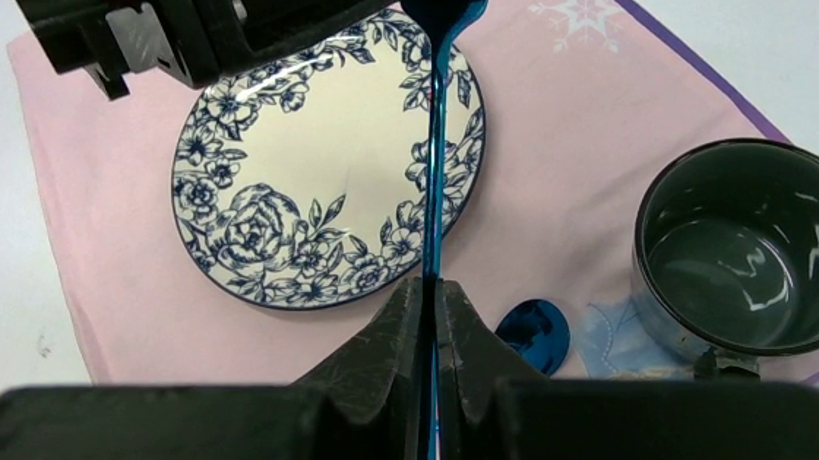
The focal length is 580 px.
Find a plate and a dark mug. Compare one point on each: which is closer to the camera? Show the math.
Plate: at (302, 161), depth ≈ 38.8 cm
Dark mug: at (759, 243), depth ≈ 29.5 cm
Compare the depths: 29.5 < 38.8
Answer: dark mug
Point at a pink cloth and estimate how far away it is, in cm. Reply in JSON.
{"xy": [594, 104], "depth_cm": 35.3}
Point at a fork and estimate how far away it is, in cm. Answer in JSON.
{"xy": [448, 8], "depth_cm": 15.1}
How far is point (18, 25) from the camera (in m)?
0.530
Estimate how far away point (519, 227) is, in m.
0.337
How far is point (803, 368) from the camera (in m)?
0.277
